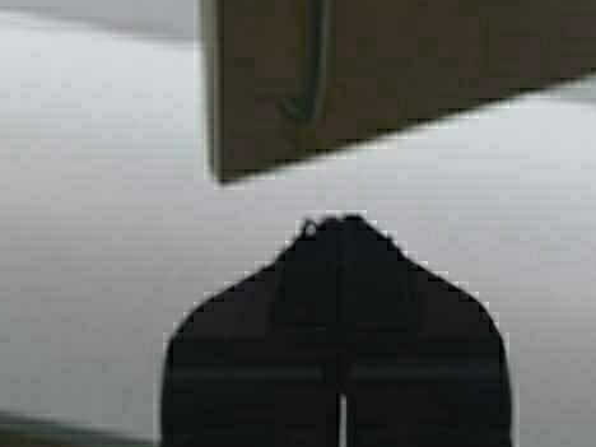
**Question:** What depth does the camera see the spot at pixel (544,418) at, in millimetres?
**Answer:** About 651 mm from the camera.

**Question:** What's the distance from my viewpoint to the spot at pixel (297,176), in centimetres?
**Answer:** That's 83.6 cm.

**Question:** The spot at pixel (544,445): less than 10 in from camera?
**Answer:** No

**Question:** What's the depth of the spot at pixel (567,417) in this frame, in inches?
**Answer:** Roughly 25.7 in from the viewpoint.

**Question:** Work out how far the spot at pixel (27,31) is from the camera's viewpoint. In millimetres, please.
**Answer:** I'd estimate 983 mm.

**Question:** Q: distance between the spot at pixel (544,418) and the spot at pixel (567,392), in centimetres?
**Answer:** 3.5 cm

